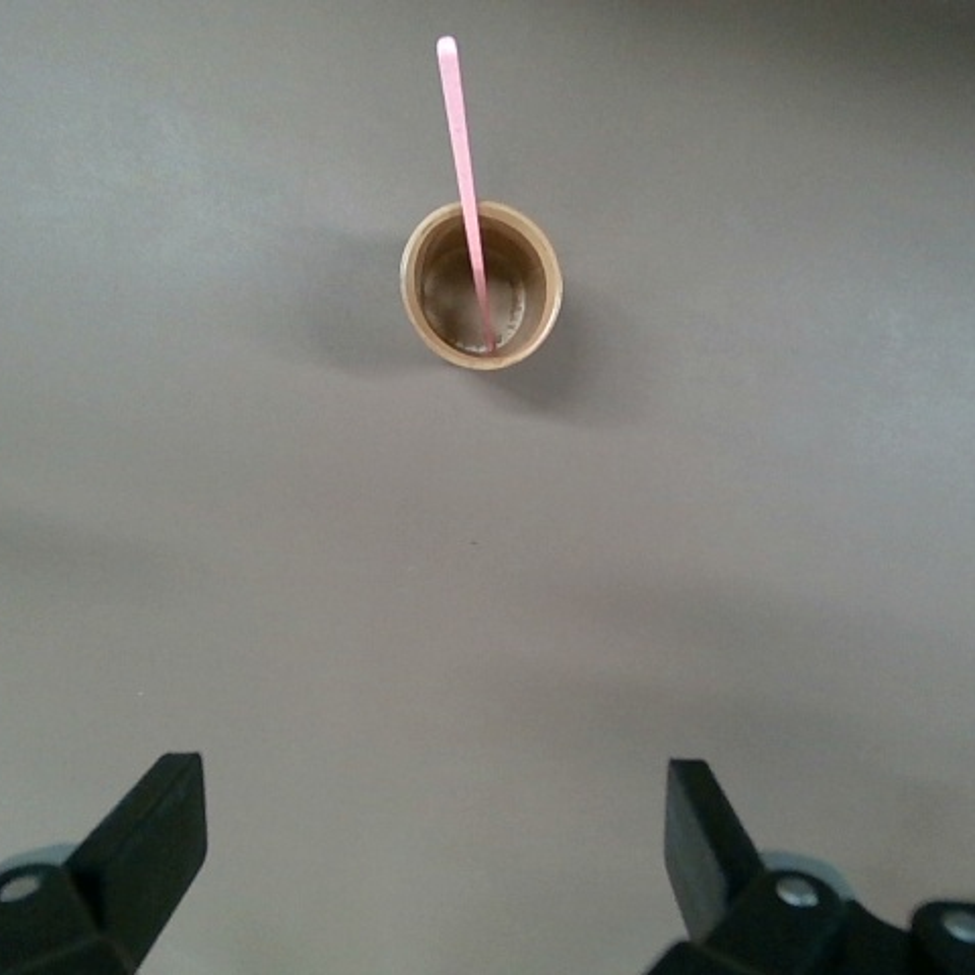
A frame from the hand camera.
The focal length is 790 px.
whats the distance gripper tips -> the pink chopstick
256 millimetres
